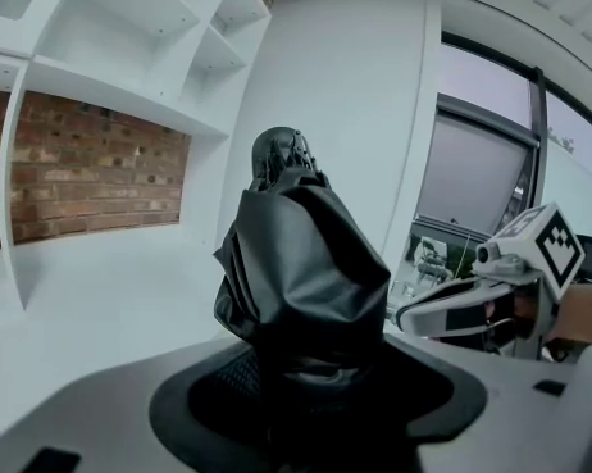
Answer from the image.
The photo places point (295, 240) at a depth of 7 cm.
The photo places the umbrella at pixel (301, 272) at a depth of 7 cm.
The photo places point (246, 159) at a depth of 110 cm.
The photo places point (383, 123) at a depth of 83 cm.
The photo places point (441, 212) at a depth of 112 cm.
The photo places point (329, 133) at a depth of 93 cm.
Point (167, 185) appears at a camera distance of 86 cm.
